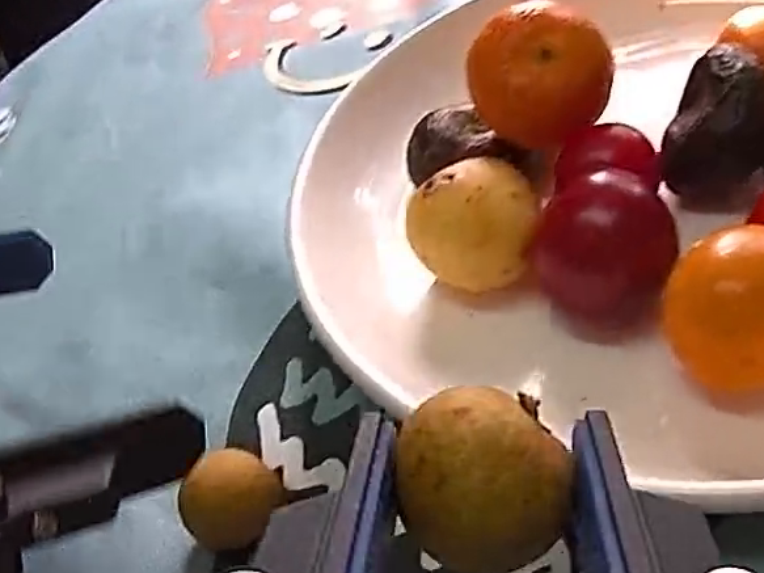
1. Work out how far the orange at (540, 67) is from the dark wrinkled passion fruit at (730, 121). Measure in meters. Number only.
0.056
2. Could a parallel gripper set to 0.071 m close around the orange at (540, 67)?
yes
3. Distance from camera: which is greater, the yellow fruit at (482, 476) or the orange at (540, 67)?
orange
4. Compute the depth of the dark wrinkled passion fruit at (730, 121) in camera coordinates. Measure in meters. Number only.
0.218
